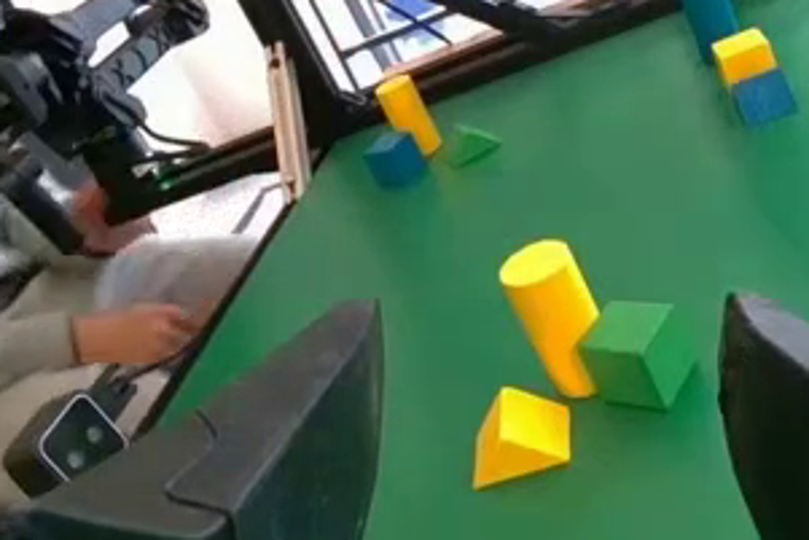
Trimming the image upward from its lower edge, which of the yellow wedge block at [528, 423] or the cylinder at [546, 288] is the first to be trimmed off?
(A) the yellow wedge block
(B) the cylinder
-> (A)
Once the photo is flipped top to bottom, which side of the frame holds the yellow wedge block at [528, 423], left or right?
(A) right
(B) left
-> (A)
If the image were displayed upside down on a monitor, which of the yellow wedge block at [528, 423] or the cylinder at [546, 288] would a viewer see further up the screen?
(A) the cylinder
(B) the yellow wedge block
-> (B)
